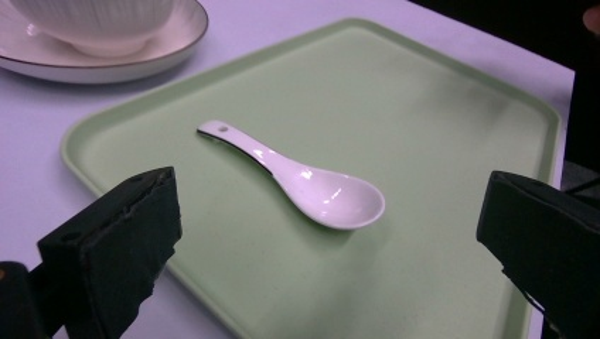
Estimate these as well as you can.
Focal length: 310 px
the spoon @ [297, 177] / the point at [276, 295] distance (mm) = 72
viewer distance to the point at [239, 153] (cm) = 21
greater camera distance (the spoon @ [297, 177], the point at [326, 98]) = point at [326, 98]
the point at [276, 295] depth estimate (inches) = 6
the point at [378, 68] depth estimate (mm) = 336
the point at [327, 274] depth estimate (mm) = 160
